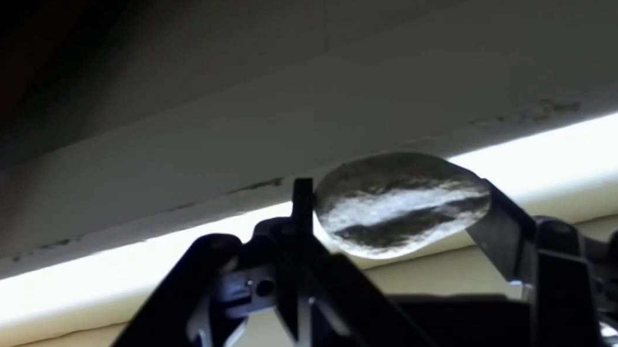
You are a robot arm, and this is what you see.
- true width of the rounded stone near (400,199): 0.037 meters.
